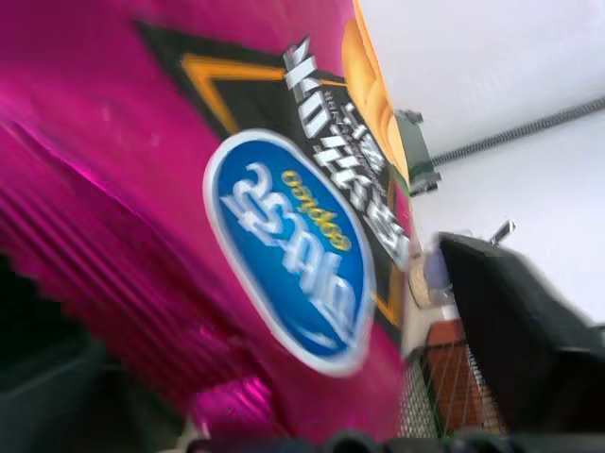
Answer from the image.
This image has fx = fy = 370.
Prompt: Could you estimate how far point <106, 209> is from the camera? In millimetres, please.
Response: 65

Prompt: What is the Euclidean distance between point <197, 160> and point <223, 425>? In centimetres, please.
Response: 5.3

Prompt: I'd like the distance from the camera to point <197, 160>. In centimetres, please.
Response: 7.7

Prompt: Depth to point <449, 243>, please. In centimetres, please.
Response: 9.7

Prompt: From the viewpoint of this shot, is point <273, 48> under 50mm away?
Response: no

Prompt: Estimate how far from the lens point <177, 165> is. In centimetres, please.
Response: 7.3

